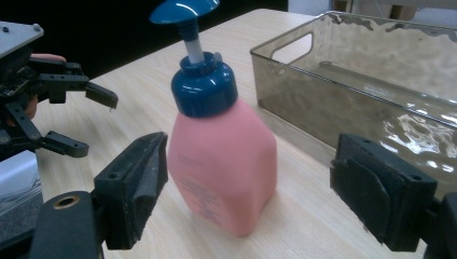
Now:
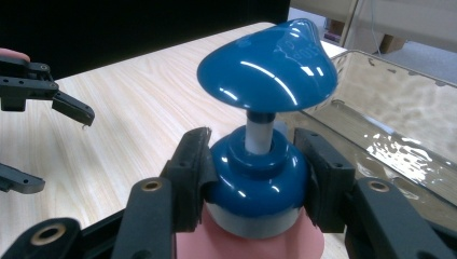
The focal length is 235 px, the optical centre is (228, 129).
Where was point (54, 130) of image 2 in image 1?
[86, 118]
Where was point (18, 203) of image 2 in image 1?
[68, 169]
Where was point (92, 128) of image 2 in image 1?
[116, 112]
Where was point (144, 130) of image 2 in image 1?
[158, 108]
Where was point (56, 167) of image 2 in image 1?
[92, 143]
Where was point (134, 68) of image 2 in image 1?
[145, 64]
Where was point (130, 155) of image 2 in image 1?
[148, 128]
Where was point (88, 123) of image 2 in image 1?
[114, 106]
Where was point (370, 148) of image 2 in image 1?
hidden
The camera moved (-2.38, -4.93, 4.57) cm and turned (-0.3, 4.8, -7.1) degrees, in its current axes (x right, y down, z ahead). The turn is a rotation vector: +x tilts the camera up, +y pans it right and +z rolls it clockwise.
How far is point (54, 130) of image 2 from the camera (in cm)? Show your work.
Match in image 1: (86, 118)
Lens distortion: small
Corrected for the turn = (86, 118) rotated by (0.3, -4.8, 7.1) degrees = (60, 96)
Shift in y = 96 - 130 = -34 px
Pixels from centre = 96 - 129 = -33 px
Depth = (focal length * move down - pixels from centre * move ahead) / shift = (235 * (-4.93) - (-33) * 4.57) / (-34) = (-1158.55 - (-150.81)) / (-34) = -1007.74 / (-34) = 29.6 cm
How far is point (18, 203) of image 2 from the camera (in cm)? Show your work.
Match in image 1: (68, 169)
Lens distortion: small
Corrected for the turn = (68, 169) rotated by (0.3, -4.8, 7.1) degrees = (34, 148)
Shift in y = 148 - 203 = -55 px
Pixels from centre = 148 - 129 = 19 px
Depth = (focal length * move down - pixels from centre * move ahead) / shift = (235 * (-4.93) - 19 * 4.57) / (-55) = (-1158.55 - 86.83) / (-55) = -1245.38 / (-55) = 22.6 cm
